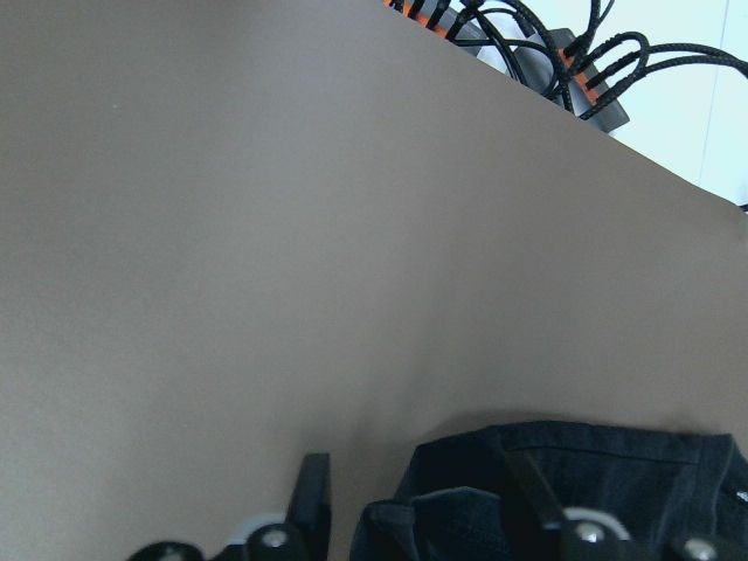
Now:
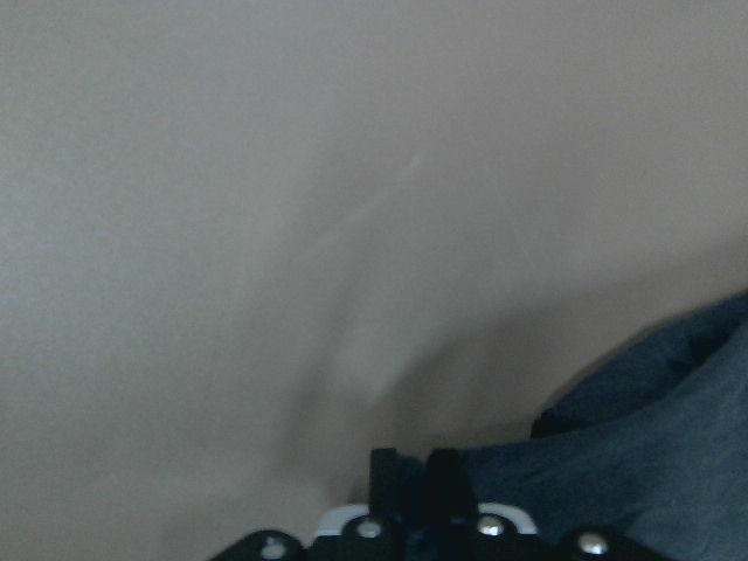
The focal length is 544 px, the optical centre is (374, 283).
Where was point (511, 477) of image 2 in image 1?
out of view
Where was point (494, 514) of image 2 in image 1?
on the gripper
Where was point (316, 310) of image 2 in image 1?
out of view
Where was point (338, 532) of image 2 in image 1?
on the gripper
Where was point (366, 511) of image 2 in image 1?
on the gripper
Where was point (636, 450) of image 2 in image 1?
out of view
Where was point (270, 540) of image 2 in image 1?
on the gripper
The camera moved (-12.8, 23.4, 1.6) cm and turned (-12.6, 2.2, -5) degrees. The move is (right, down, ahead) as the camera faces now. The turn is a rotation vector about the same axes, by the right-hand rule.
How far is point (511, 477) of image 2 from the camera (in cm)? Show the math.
Match in image 1: out of view, so can't triangulate
Depth by eye ≈ 19.3 cm
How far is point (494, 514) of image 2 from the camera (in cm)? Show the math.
Match in image 1: it moves with the camera, so can't triangulate
Depth by eye ≈ 11.9 cm
